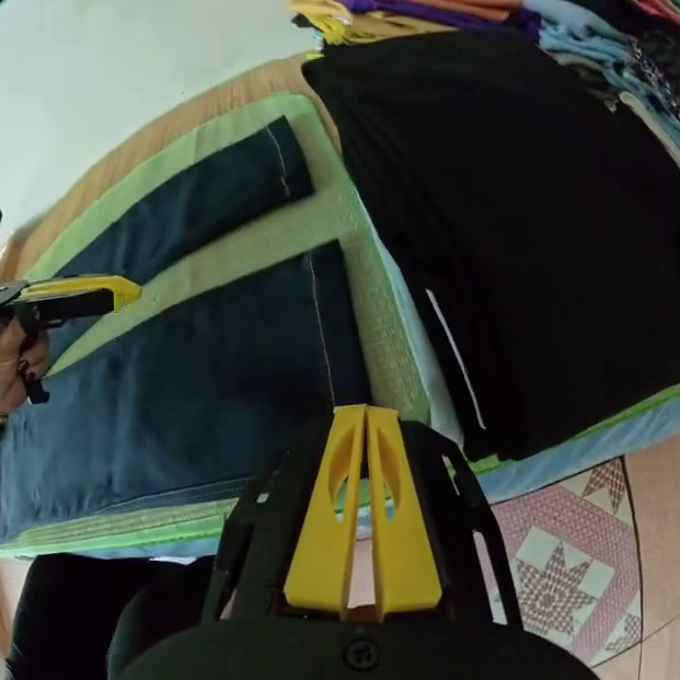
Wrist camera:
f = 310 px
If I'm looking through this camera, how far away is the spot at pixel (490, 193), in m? 0.189 metres.
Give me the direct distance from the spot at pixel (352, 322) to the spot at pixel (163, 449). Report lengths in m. 0.241 metres
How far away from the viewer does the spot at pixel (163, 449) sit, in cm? Maybe 28.8 centimetres.
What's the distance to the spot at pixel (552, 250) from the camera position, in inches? Roughly 6.8 inches from the viewpoint.
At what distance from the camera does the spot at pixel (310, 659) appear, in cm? 3.2 centimetres, roughly.
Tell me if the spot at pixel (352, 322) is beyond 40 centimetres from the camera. No.
